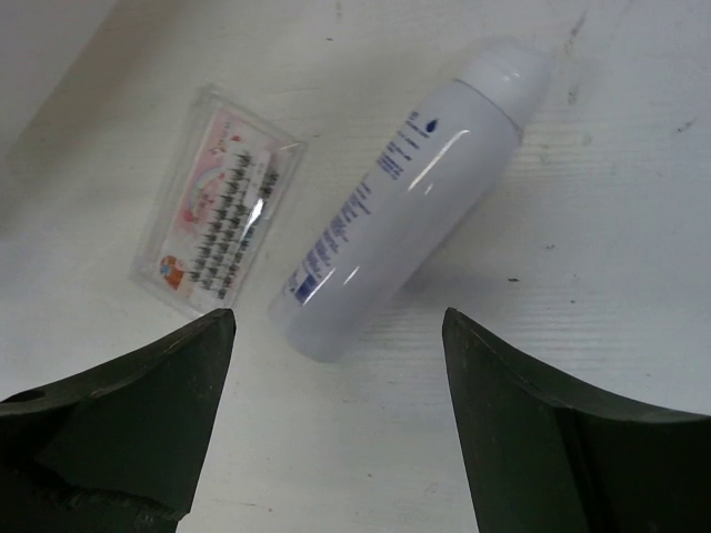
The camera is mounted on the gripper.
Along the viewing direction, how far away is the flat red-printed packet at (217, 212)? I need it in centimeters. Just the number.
24.0

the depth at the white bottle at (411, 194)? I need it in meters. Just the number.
0.169

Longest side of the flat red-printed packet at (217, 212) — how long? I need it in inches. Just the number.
4.8

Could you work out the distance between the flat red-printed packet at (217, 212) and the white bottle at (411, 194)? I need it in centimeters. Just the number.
12.1

